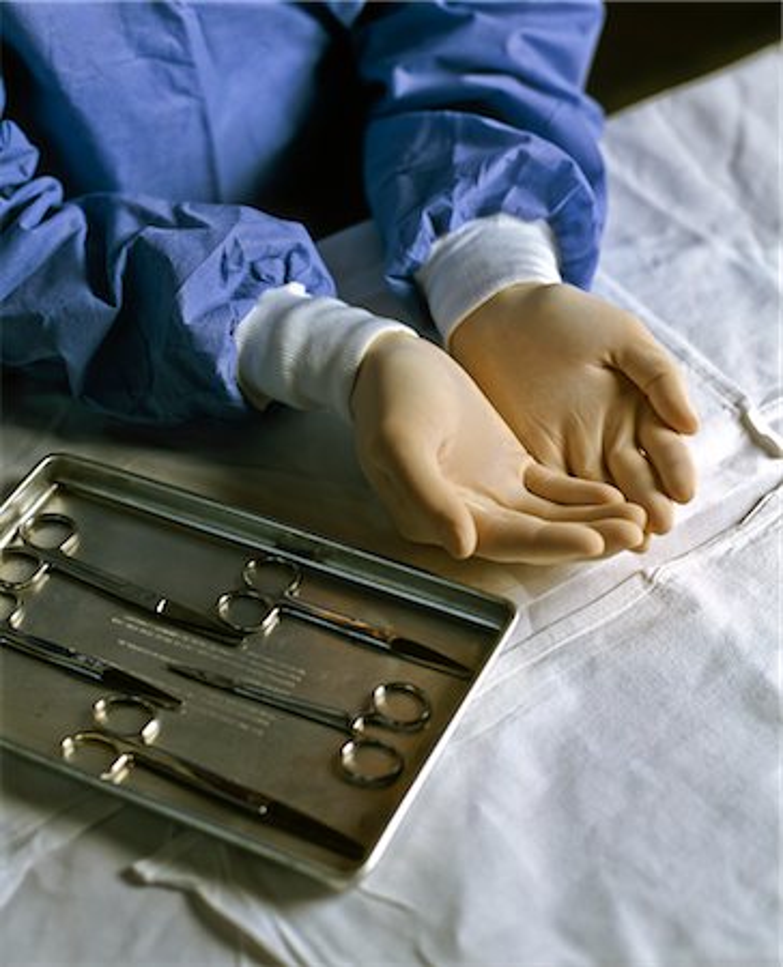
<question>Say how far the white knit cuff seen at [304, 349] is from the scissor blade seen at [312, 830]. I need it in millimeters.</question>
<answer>approx. 286 millimeters</answer>
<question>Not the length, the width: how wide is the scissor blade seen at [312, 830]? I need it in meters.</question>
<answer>approx. 0.011 meters</answer>
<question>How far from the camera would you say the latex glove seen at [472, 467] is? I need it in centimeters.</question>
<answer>approx. 100.7 centimeters</answer>
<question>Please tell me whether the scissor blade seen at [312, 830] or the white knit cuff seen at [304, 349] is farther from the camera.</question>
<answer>the white knit cuff</answer>
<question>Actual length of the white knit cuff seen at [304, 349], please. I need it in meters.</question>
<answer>approx. 0.097 meters</answer>
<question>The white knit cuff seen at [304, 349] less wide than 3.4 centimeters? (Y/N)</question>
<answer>N</answer>
